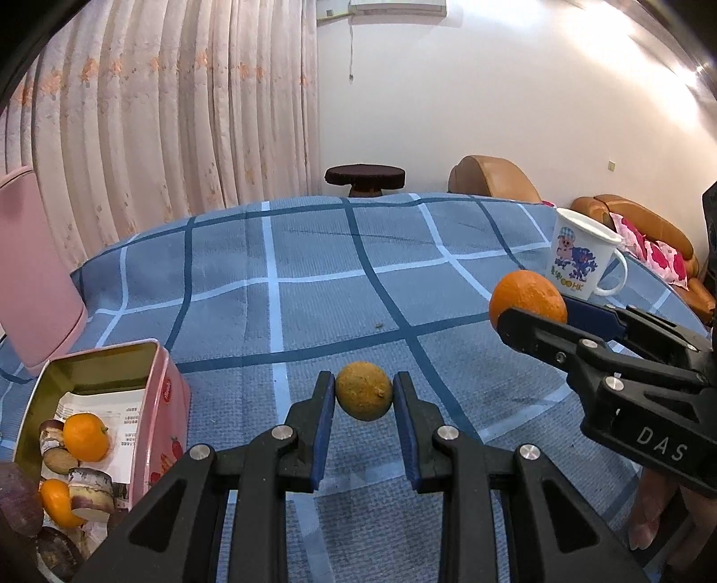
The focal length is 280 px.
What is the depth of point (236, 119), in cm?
112.8
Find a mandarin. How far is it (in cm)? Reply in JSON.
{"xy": [527, 292], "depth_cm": 11.8}
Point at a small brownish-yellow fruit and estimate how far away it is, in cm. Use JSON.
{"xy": [364, 391], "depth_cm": 11.0}
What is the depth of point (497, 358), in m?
0.199
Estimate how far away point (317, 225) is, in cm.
32.0
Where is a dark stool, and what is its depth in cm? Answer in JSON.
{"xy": [365, 177], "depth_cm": 180.2}
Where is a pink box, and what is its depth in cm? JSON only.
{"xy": [155, 422], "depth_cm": 10.8}
